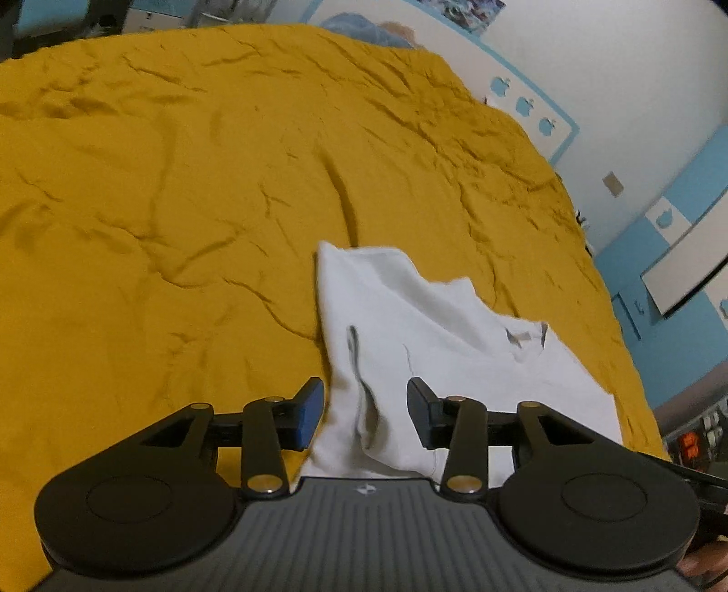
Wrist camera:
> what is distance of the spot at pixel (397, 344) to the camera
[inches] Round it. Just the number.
10
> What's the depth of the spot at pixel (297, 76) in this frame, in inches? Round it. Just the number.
26
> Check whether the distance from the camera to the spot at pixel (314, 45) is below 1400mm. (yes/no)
yes
